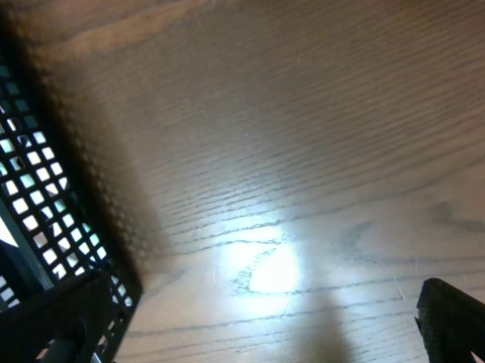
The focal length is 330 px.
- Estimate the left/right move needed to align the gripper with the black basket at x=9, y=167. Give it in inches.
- Something like 6.1 in left.
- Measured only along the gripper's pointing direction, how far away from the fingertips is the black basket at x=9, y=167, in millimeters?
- Something like 111 mm.
